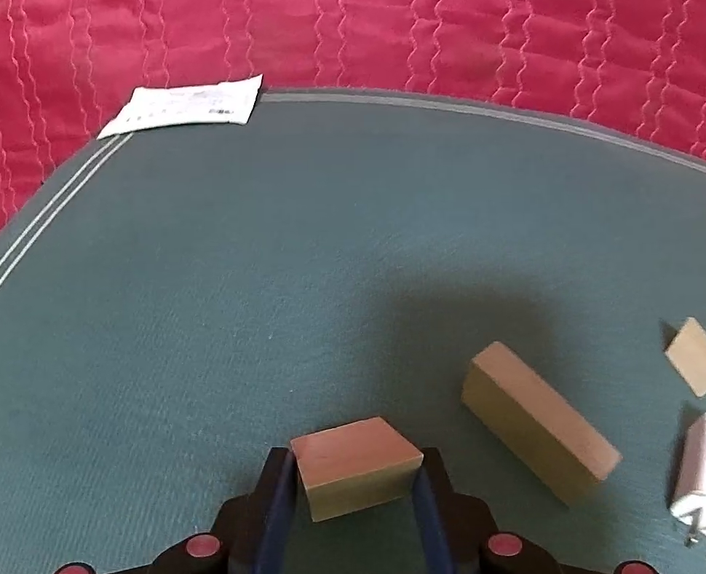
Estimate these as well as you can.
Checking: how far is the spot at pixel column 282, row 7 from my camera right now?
roughly 40.8 cm
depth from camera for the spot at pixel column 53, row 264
roughly 22.2 cm
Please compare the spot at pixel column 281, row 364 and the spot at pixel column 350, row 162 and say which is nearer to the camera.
the spot at pixel column 281, row 364
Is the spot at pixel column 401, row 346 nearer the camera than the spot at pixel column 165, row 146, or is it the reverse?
the spot at pixel column 401, row 346
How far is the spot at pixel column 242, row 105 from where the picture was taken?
roughly 38.7 cm
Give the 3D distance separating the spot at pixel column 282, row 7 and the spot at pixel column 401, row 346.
roughly 40.5 cm
